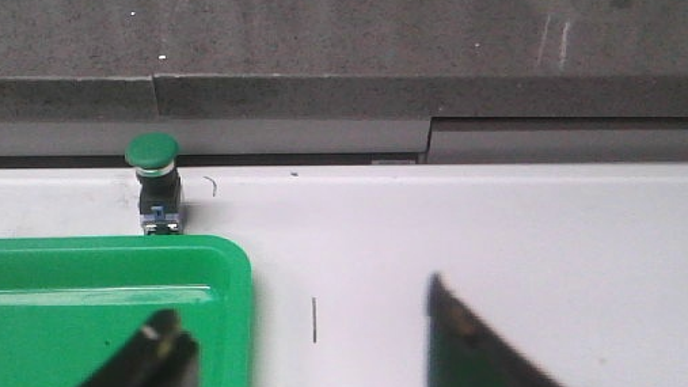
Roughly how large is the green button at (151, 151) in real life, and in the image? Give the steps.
Physical span ≈ 3.6 cm
Edge pixels: (126, 151), (178, 151)
Span in the image = 178 − 126 = 52 px
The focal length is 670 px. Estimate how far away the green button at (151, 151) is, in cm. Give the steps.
Depth = focal length × physical span ÷ span in the image = 670 × 3.6 ÷ 52 = 46.4 cm
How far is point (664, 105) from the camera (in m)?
0.535
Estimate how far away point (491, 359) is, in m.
0.090
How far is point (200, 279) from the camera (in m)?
0.471
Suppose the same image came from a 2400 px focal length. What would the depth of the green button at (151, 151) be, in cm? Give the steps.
Depth = focal length × physical span ÷ span in the image = 2400 × 3.6 ÷ 52 = 166.2 cm
